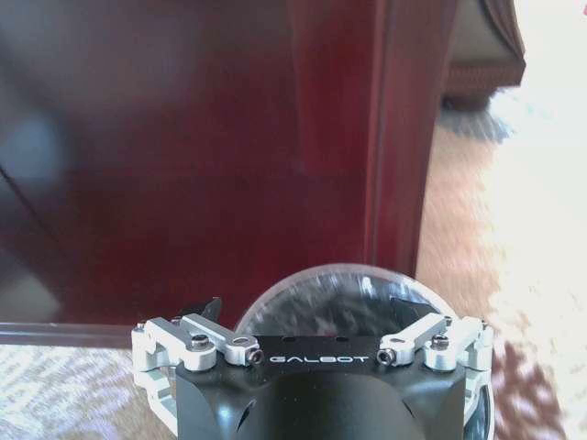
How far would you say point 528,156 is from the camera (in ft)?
3.134

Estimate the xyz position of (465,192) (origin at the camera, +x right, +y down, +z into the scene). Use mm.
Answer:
(427, -73, 869)

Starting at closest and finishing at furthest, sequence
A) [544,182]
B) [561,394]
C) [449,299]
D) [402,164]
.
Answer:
[402,164] → [561,394] → [449,299] → [544,182]

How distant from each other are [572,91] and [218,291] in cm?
136.7

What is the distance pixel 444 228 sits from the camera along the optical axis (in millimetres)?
786

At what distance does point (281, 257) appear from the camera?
2.203 ft

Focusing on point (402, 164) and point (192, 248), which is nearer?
point (402, 164)

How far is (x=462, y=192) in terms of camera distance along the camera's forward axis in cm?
87.0

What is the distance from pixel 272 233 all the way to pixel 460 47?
78.2 cm

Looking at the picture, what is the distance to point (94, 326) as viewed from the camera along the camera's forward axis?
1.991 ft

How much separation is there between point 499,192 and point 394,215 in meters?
0.563

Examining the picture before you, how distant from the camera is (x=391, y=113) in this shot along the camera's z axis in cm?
37.3

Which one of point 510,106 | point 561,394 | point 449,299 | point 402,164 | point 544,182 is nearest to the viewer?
point 402,164

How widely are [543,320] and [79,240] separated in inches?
34.98

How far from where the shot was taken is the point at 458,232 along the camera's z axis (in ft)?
2.544

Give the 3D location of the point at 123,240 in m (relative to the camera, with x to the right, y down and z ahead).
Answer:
(-0.346, 0.037, 0.742)

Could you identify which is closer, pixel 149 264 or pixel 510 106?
pixel 149 264

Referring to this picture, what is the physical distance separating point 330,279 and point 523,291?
0.469 m

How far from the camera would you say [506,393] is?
52.7cm

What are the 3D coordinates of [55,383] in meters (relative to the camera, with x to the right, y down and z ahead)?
(-0.395, 0.271, 0.599)

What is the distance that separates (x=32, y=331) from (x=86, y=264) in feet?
0.479

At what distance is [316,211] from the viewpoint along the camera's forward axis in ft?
2.385
